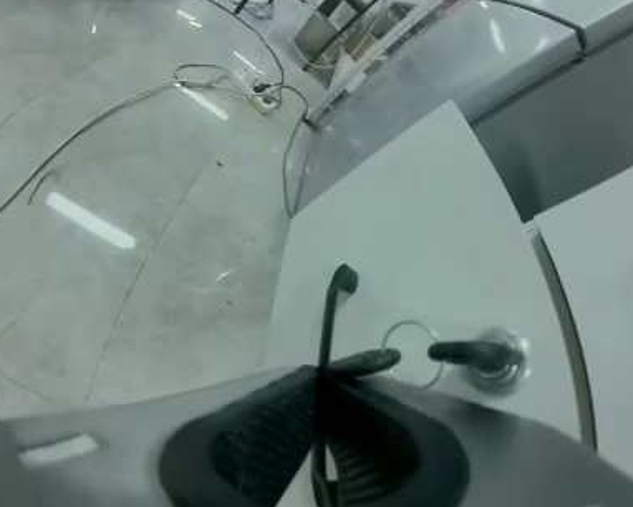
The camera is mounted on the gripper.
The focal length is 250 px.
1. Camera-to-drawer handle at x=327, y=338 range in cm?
12.6 centimeters
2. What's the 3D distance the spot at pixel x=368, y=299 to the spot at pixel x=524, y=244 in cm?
8.0 centimeters
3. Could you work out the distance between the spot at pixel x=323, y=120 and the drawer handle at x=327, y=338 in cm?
91.2 centimeters
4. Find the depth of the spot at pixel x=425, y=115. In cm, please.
37.1 centimeters
